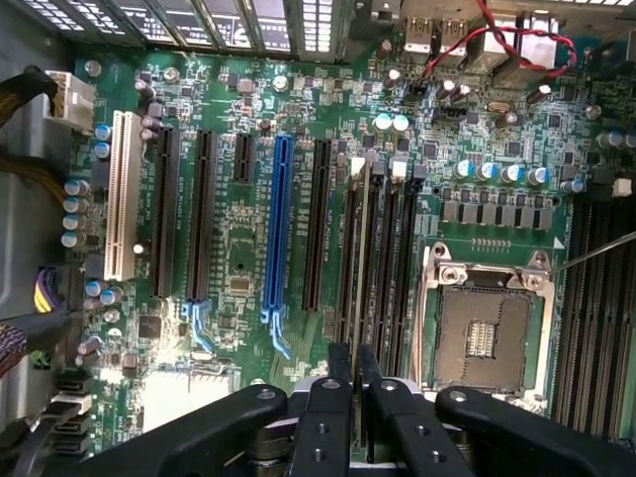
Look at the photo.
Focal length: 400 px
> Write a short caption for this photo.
Robot gripper over a computer motherboard
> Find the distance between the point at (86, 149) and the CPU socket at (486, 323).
235 millimeters
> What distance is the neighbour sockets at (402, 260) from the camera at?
212 millimeters
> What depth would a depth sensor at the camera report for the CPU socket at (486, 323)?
216 millimeters
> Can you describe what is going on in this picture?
A black gripper reaches in from the bottom edge over a green computer motherboard mounted inside a metal case. The board has several long expansion slots, including a blue one and a white one, along with memory slots and a square processor socket in a metal frame. Bundles of cables run along the left side, and a thin red wire curls near the top right.
